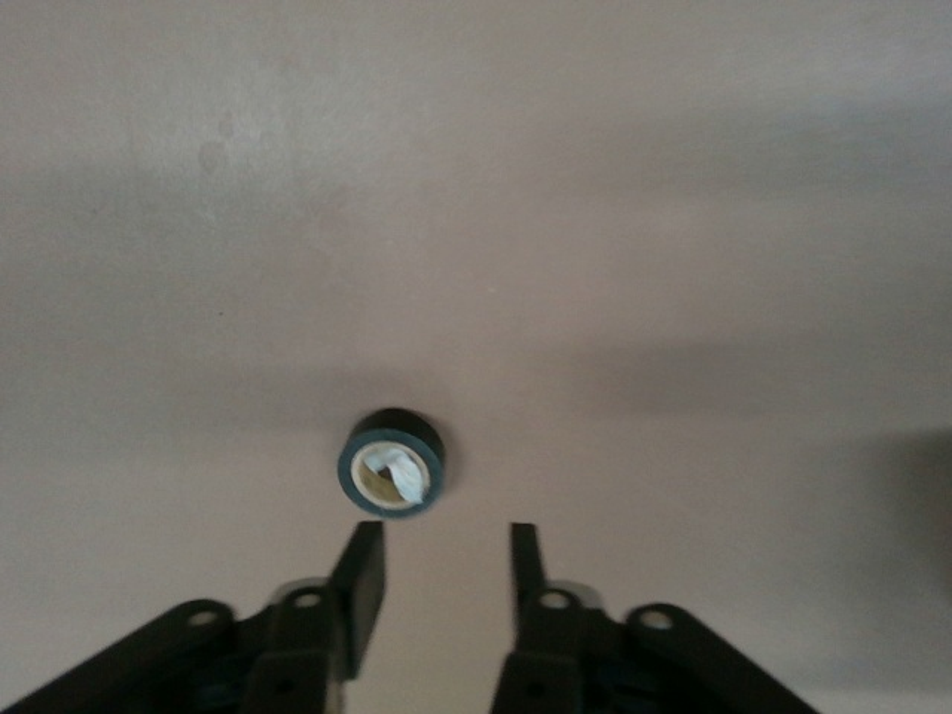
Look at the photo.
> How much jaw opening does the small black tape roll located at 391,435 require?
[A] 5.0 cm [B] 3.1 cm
A
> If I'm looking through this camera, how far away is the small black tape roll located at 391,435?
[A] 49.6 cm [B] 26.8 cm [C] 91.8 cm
B
